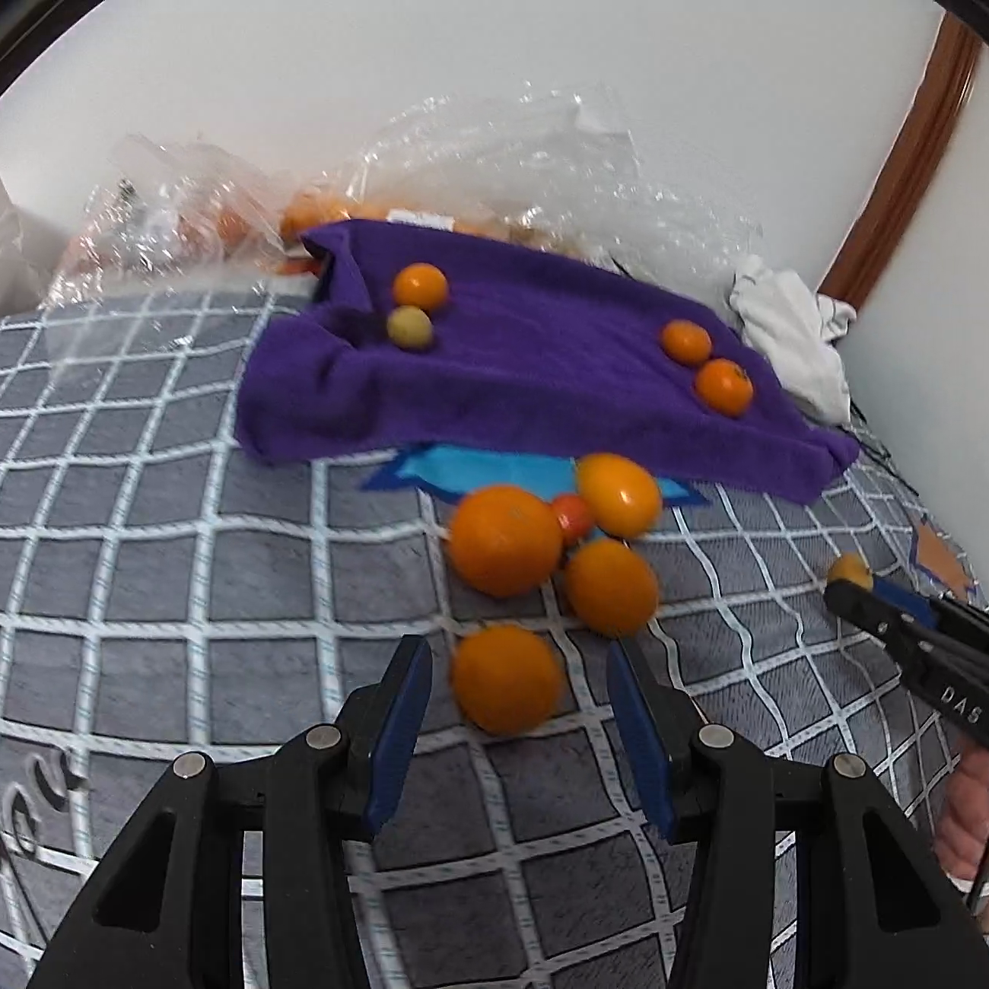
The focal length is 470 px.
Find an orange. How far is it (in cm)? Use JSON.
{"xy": [507, 678], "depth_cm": 12.2}
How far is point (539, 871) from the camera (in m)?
0.105
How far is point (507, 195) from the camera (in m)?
0.366
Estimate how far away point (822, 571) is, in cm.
24.0
